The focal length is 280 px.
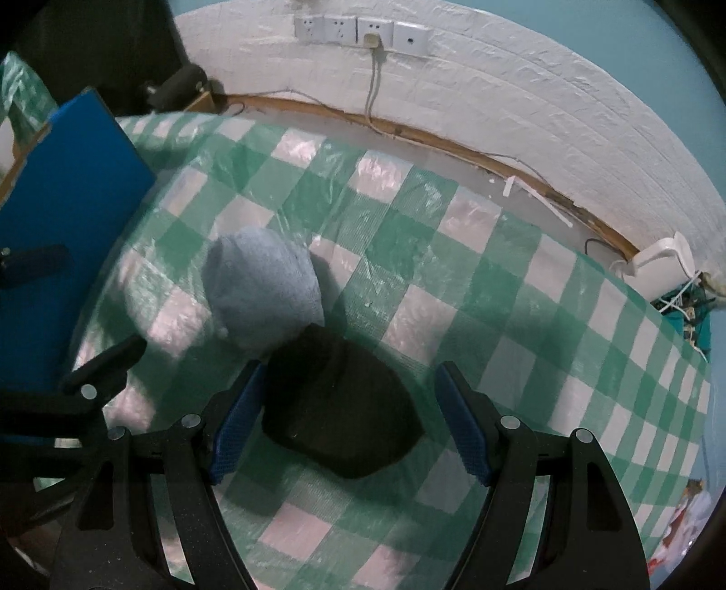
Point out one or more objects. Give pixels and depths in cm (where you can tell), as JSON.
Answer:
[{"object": "green checked tablecloth", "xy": [522, 318], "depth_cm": 13.9}, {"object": "blue cardboard box", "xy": [68, 218]}, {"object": "white kettle", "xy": [663, 268]}]

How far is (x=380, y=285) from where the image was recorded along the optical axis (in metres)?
0.148

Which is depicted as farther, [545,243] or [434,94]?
[434,94]

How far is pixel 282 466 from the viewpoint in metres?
0.124

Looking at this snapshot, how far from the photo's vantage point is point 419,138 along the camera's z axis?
0.653m

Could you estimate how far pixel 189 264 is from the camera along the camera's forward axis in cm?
14.6

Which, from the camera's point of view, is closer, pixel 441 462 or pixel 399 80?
pixel 441 462

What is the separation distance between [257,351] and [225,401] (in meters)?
0.035

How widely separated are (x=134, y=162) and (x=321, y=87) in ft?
2.199

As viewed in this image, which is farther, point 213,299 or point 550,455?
point 213,299

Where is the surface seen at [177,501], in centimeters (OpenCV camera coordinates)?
(-4.0, 4.8, 4.2)

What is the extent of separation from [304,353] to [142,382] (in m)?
0.111

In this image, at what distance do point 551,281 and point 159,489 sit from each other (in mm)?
271

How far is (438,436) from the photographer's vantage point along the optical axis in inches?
5.10

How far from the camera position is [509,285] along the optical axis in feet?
0.467

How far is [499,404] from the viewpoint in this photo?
0.131 m

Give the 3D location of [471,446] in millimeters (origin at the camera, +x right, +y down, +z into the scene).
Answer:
(38, 47, 72)

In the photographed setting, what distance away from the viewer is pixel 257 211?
15.7 centimetres
